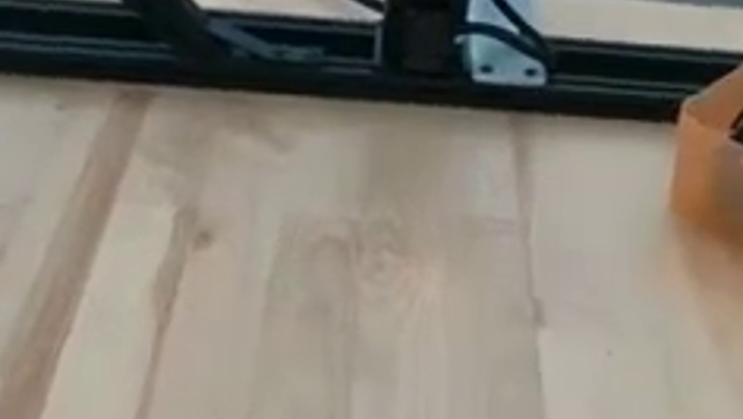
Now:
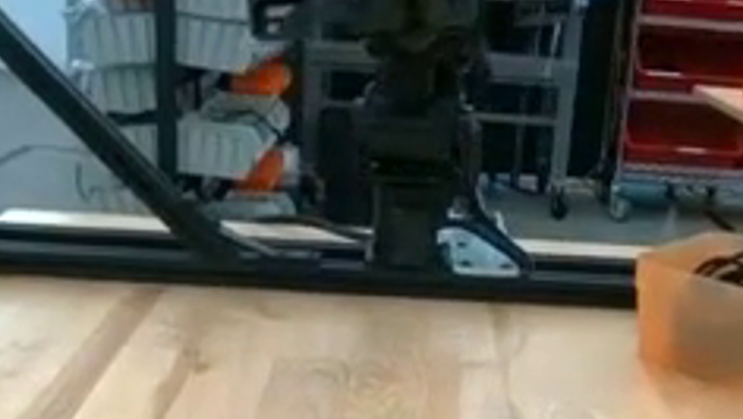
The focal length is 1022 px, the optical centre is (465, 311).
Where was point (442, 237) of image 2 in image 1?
[461, 42]
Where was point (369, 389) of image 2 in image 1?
[382, 270]
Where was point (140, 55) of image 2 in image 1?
out of view
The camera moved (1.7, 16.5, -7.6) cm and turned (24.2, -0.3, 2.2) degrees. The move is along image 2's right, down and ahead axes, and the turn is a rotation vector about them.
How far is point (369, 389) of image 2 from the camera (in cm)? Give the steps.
In image 1: (382, 270)
Lens distortion: small
With the camera's turn undone = (382, 270) rotated by (-24.2, 0.3, -2.2) degrees = (388, 725)
Shift in y = 725 - 389 = 336 px
Pixels from centre = 725 - 311 = 414 px
Depth = (focal length * move down - pixels from centre * move ahead) / shift = (1022 * 16.5 - 414 * (-7.6)) / 336 = (16863 - (-3146.4)) / 336 = 20009.4 / 336 = 59.6 cm
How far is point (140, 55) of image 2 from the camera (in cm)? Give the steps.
In image 1: out of view, so can't triangulate
Depth by eye ≈ 256.1 cm
